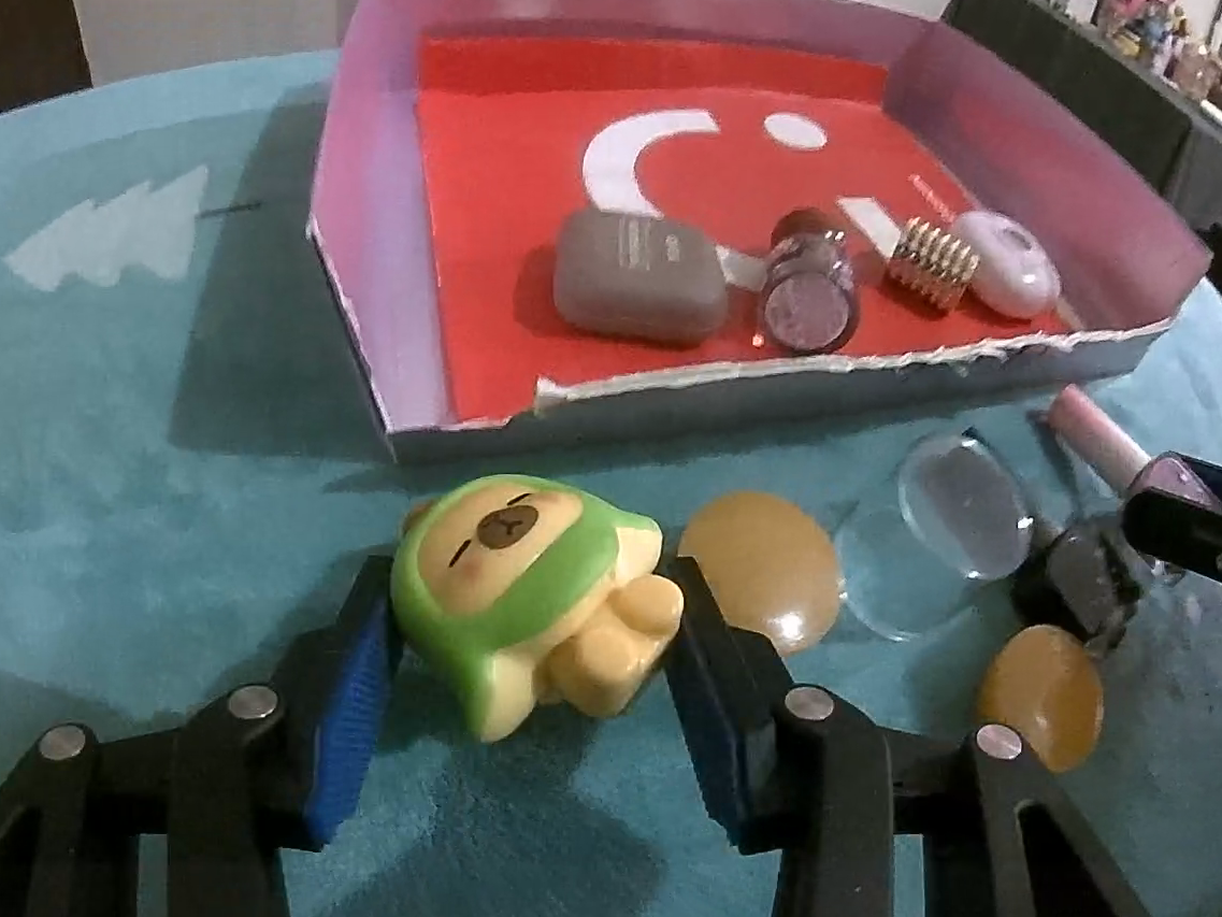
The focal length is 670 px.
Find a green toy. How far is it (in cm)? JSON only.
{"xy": [529, 590], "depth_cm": 9.2}
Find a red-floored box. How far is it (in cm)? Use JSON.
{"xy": [505, 95], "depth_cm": 28.5}
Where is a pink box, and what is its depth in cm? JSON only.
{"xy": [1024, 158], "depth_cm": 25.0}
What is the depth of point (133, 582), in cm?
13.3
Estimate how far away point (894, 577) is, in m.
0.144
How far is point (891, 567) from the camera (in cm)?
14.6
